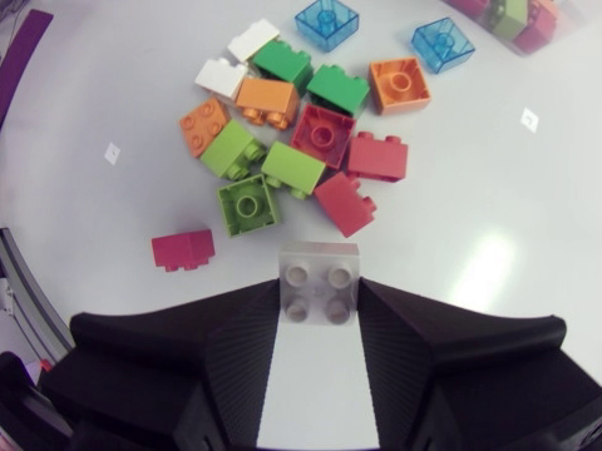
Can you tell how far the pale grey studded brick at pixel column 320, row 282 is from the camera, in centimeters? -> About 10.8 centimeters
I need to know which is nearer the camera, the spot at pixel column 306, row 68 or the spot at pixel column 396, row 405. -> The spot at pixel column 396, row 405
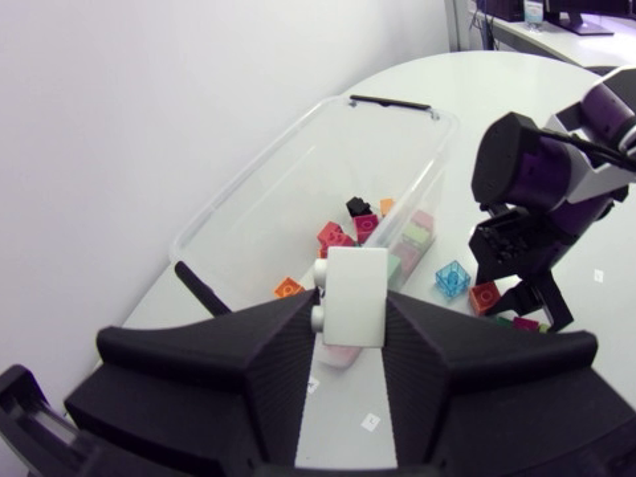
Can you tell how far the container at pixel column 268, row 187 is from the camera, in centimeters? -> About 34.2 centimeters
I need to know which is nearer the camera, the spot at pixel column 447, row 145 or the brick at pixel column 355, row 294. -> The brick at pixel column 355, row 294
